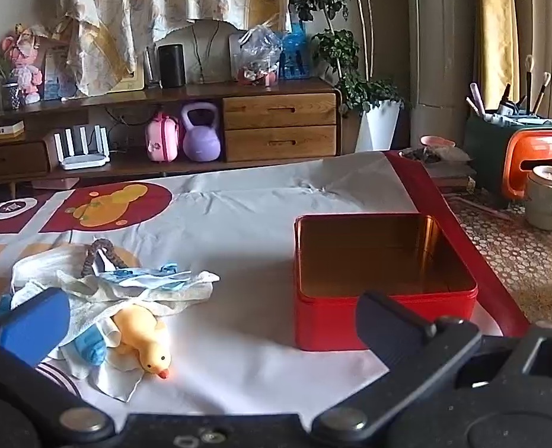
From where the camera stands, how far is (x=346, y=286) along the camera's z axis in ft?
1.726

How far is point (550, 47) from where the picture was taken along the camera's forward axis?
4.917 ft

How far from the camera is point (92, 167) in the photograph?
6.448ft

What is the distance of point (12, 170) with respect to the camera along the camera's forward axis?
1.868 metres

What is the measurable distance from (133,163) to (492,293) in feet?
5.961

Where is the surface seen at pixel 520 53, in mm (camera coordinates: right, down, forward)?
(1075, -693, 1585)

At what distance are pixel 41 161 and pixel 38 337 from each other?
208.0cm

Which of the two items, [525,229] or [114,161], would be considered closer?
[525,229]

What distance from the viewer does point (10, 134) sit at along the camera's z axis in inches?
72.23

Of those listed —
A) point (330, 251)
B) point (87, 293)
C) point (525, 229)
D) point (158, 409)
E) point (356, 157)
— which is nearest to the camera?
point (158, 409)

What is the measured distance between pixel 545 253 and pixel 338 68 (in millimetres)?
1607

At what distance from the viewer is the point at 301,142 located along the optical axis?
1957 mm

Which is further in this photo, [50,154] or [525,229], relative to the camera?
[50,154]

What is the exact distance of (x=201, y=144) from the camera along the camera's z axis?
6.303 feet

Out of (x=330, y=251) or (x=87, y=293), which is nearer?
(x=87, y=293)

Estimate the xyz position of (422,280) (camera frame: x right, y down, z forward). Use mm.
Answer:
(185, 72, 533)

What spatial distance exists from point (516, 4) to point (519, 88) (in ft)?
1.194

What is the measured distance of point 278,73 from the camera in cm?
206.1

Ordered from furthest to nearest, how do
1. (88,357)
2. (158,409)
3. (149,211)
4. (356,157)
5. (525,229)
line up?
1. (356,157)
2. (149,211)
3. (525,229)
4. (88,357)
5. (158,409)

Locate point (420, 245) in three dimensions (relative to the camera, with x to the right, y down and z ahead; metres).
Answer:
(0.193, 0.030, 0.569)

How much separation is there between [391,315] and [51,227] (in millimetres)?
697

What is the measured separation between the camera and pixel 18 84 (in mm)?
1841

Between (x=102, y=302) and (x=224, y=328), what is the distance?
0.428ft
